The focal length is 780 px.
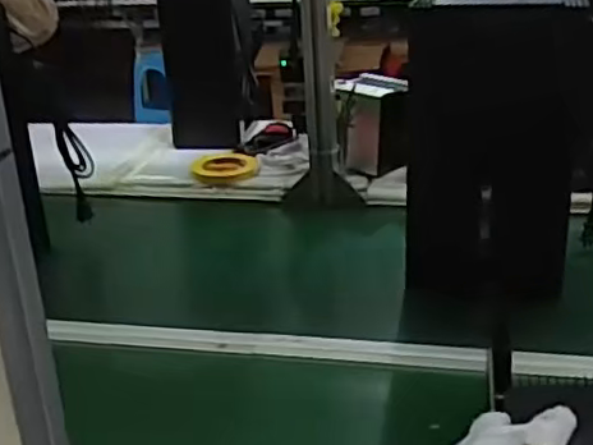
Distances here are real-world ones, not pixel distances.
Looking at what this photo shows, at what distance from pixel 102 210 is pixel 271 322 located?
0.389 m

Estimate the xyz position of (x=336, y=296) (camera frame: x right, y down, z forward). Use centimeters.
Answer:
(6.9, 12.5, 133.2)

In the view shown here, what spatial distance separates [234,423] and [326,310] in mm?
561

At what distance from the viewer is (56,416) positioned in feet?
1.298

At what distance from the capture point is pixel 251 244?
4.500 ft

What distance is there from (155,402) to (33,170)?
48.3 centimetres

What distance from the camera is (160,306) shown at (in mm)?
1339

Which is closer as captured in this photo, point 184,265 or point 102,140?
point 184,265

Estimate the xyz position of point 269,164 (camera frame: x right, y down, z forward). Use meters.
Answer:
(-0.048, -0.102, 1.374)

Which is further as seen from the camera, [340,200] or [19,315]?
[340,200]

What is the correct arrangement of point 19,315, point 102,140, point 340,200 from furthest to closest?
point 102,140 > point 340,200 > point 19,315

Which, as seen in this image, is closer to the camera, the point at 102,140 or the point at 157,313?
the point at 157,313

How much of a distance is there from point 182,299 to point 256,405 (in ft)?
2.065

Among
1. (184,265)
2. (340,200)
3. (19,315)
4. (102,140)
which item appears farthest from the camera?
(102,140)

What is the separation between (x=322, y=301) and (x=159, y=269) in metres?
0.285

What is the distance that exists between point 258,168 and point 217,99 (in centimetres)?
19.9

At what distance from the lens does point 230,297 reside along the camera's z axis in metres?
1.424

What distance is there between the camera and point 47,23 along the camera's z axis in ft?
5.345

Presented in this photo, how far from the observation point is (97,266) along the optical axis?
120.9cm

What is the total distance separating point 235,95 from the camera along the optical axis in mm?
1480

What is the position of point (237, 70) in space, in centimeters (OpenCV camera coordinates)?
(-11.2, -28.4, 146.9)

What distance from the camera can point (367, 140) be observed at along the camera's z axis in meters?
1.308

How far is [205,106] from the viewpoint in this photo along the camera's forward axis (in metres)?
1.484
